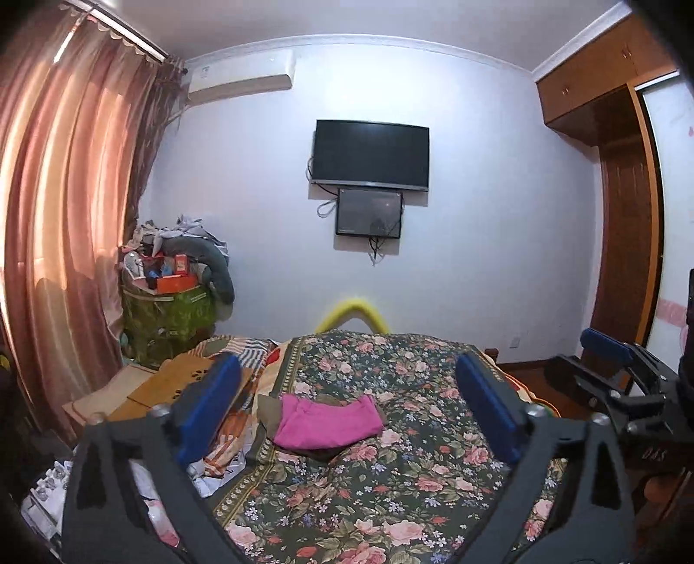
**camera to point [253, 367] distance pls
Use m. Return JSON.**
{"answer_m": 0.958}

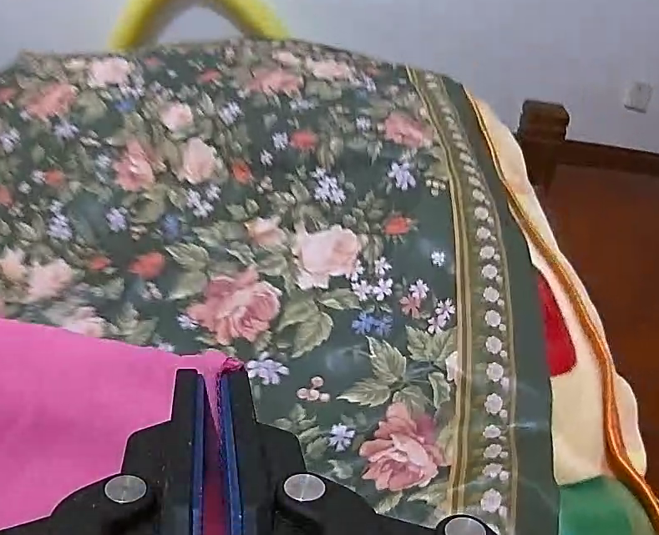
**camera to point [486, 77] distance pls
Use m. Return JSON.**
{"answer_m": 1.325}

